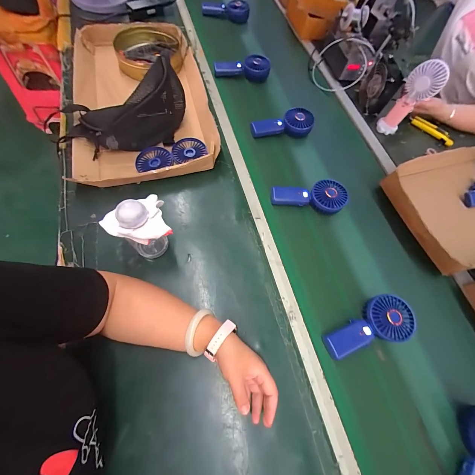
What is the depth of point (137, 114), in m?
0.47
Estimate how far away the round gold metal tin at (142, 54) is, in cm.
68.0
